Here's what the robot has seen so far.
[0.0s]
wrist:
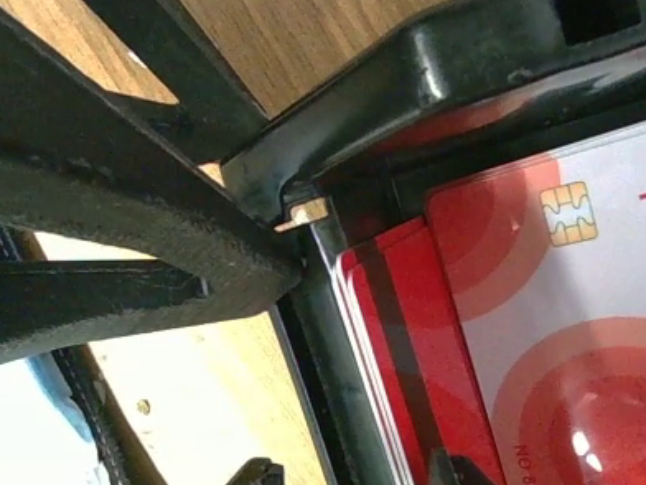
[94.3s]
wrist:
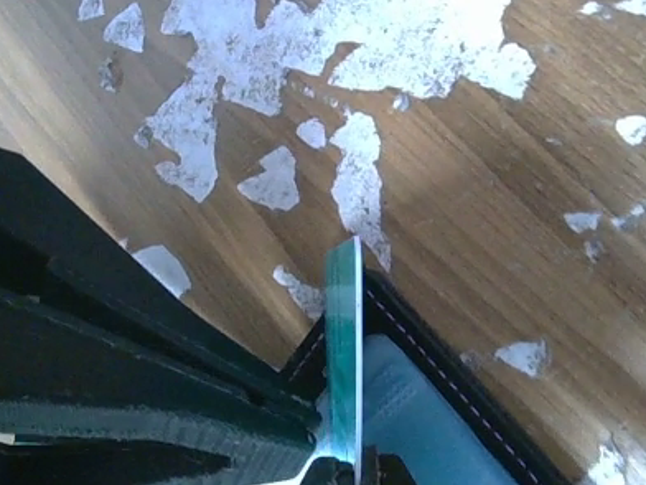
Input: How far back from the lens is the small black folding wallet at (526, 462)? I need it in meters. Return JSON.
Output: {"estimate_m": 0.112}
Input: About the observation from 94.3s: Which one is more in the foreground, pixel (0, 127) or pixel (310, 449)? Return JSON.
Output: {"estimate": "pixel (310, 449)"}
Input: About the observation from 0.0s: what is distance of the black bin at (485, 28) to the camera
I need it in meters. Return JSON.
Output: {"estimate_m": 0.058}
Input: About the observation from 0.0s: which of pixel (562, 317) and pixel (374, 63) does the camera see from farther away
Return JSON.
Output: {"estimate": "pixel (562, 317)"}
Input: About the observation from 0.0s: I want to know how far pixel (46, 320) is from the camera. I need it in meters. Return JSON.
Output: {"estimate_m": 0.091}
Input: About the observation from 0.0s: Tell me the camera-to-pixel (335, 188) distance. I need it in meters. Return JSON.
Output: {"estimate_m": 0.096}
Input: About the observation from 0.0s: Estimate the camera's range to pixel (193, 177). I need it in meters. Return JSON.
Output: {"estimate_m": 0.083}
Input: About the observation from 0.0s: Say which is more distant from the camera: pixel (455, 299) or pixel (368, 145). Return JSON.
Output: {"estimate": "pixel (455, 299)"}
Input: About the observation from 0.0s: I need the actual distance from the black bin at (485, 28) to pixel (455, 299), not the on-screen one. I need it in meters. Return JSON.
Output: {"estimate_m": 0.068}
